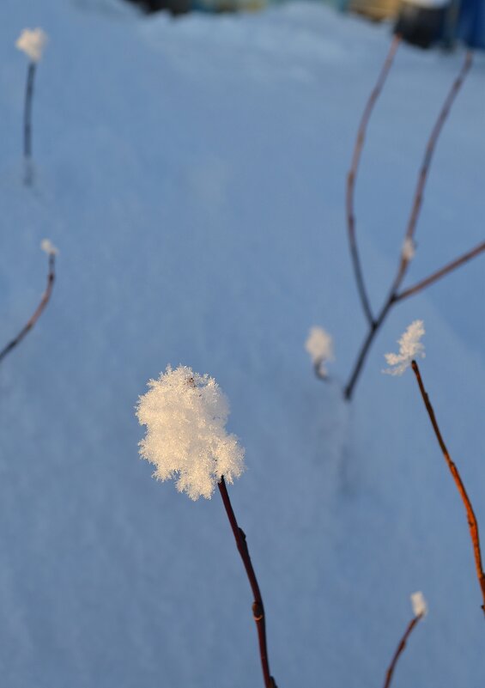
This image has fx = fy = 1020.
How wide should I open the fingers to get around the frost crystal clump at column 188, row 431? Roughly is fine.
=> The frost crystal clump at column 188, row 431 measures 1 in across.
Where along the depth axis is the reddish brown twig at column 410, row 239, counting from the camera? Roughly is fine.
=> The camera's distance to the reddish brown twig at column 410, row 239 comes out to 21 in.
From the camera, how far is the frost crystal clump at column 188, row 431? Roughly is fine.
=> The frost crystal clump at column 188, row 431 lies at roughly 12 in from the camera.
